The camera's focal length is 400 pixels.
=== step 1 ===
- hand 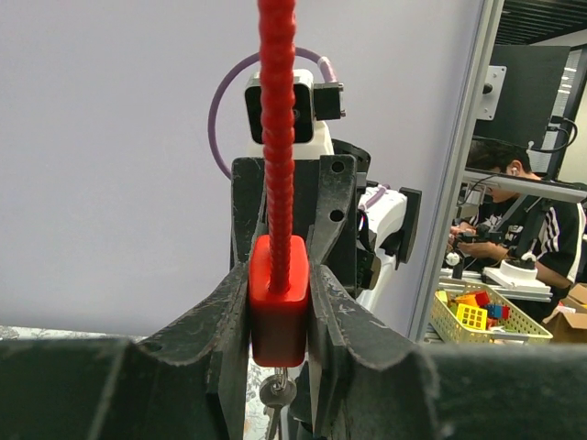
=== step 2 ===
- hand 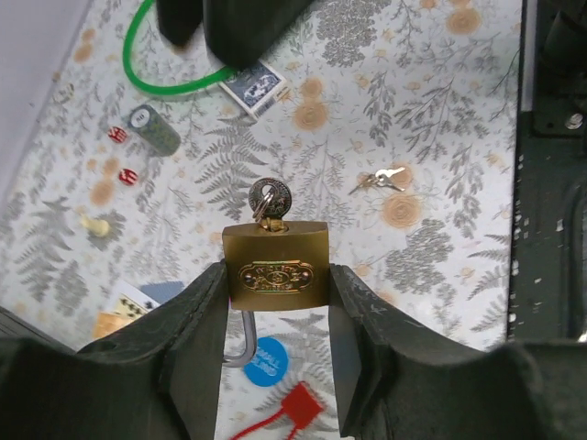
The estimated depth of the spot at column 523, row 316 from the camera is 36.4 centimeters.
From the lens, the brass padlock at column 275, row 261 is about 13.5 centimeters away.
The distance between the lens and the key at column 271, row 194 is 13.4 centimeters.
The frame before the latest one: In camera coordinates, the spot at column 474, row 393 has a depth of 3.1 centimeters.
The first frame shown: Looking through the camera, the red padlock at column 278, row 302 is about 11.1 centimeters away.
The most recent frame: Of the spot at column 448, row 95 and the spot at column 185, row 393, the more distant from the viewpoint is the spot at column 448, row 95.
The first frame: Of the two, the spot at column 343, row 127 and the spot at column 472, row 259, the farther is the spot at column 472, row 259.
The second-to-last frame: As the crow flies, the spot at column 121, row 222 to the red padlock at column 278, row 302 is 73.7 centimeters.
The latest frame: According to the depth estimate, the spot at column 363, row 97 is 49.3 centimeters from the camera.
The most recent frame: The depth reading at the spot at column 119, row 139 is 58.0 centimeters.
